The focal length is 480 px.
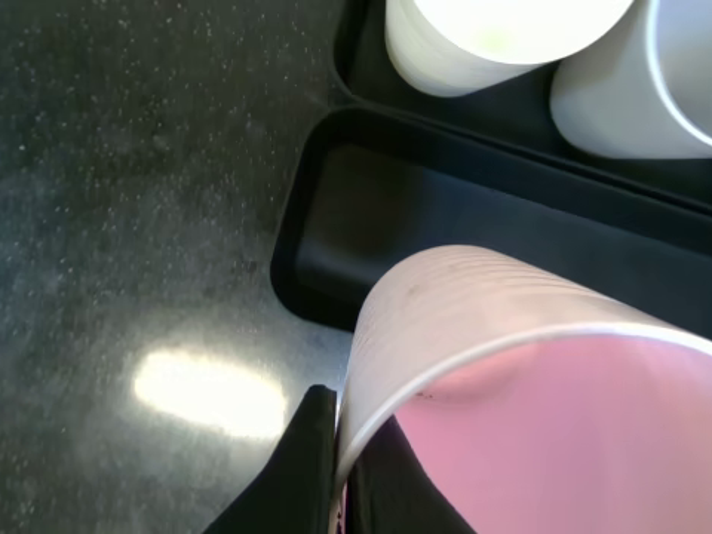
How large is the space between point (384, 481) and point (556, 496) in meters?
0.088

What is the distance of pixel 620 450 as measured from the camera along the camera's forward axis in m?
0.128

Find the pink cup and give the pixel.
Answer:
[551,401]

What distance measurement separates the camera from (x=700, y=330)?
24.4 centimetres

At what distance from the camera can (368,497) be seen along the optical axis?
62 mm

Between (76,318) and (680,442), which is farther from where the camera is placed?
(76,318)

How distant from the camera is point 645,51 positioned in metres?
0.147

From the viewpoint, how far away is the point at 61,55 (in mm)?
207

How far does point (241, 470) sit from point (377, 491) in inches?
7.46

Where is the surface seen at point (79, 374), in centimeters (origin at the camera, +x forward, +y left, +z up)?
(21.8, 13.2, -5.1)

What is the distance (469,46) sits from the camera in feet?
0.453

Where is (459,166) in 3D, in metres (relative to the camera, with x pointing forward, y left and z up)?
(0.223, -0.046, 0.045)

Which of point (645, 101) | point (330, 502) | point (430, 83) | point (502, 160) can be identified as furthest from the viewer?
point (502, 160)

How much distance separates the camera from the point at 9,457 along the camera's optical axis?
21.6 cm

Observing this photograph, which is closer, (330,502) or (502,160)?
(330,502)

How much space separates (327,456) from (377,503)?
0.015m

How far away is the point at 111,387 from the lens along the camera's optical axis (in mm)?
220

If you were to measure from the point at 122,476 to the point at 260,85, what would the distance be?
0.198 metres
